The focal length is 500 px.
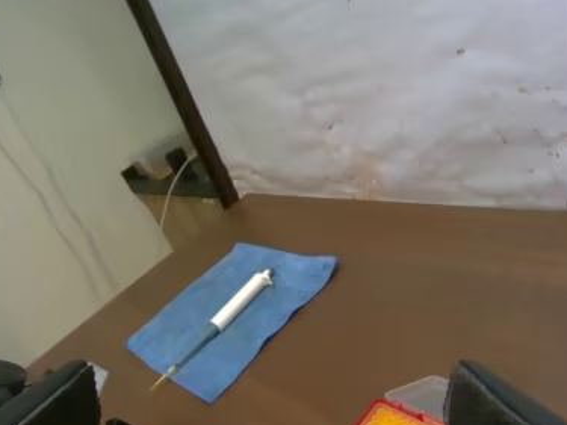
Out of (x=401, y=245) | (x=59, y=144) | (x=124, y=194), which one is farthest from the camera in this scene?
(x=124, y=194)

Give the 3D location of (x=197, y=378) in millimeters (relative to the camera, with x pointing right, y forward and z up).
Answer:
(-126, 718, -243)

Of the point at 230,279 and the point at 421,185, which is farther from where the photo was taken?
the point at 230,279

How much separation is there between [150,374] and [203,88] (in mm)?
680

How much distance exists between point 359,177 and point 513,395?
2.913 ft

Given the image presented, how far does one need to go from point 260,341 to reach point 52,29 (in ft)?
5.05

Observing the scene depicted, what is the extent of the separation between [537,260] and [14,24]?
5.777ft

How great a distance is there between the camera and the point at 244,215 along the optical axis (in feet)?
3.85

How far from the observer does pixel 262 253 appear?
3.159 ft

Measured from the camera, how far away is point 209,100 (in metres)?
1.19

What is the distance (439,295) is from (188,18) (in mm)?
794

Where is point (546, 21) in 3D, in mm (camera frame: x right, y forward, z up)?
(310, 587, 225)

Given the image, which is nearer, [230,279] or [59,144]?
[230,279]

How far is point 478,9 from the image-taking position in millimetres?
633

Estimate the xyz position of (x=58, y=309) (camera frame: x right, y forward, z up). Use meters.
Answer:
(-0.848, 1.833, -0.364)

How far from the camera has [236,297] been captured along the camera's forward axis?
822mm

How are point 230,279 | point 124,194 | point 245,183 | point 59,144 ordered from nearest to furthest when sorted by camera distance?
point 230,279, point 245,183, point 59,144, point 124,194

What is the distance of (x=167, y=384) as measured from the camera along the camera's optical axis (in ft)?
2.43

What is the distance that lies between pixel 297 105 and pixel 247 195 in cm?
37.4

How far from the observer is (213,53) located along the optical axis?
107.5cm

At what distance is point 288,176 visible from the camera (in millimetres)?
1119

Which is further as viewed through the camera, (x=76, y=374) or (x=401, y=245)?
(x=401, y=245)

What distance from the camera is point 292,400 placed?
1.998ft
